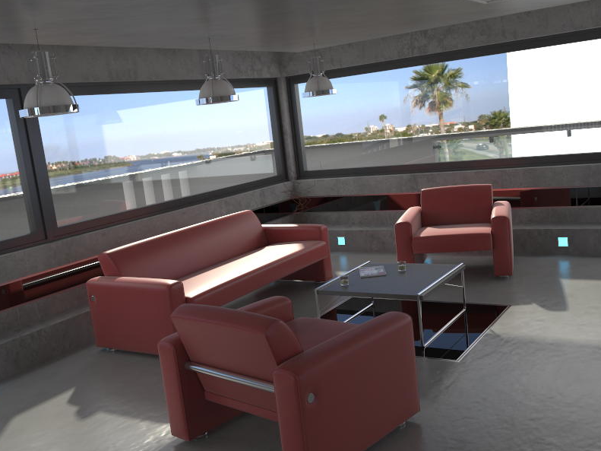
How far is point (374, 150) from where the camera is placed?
9.33 m

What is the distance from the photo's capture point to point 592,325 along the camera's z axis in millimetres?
5325

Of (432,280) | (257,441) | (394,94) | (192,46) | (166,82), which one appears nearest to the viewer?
(257,441)

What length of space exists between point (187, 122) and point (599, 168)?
484 cm

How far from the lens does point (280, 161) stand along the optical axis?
32.3 feet

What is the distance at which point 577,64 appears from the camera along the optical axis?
777cm

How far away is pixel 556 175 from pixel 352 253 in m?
2.72

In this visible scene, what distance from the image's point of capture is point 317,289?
570 cm

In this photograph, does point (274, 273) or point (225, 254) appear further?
point (225, 254)

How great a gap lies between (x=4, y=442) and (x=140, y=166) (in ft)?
12.5

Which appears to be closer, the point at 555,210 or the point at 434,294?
the point at 434,294

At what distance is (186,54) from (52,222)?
2.71 metres

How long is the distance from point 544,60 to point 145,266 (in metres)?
5.16

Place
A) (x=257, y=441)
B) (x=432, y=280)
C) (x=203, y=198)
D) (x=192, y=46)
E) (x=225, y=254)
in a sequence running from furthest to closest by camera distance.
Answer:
(x=203, y=198), (x=225, y=254), (x=192, y=46), (x=432, y=280), (x=257, y=441)

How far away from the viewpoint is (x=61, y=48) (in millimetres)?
6524

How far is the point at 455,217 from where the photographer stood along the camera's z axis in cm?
768

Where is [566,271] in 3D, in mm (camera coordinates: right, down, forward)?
(2741, 479, 6965)

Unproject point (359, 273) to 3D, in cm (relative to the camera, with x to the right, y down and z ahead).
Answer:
(54, 44, 612)

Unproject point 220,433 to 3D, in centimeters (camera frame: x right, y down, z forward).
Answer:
(-50, 130, 418)

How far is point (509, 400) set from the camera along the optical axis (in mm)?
4185

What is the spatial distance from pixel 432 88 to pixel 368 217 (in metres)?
1.93

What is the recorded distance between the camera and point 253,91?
937 cm
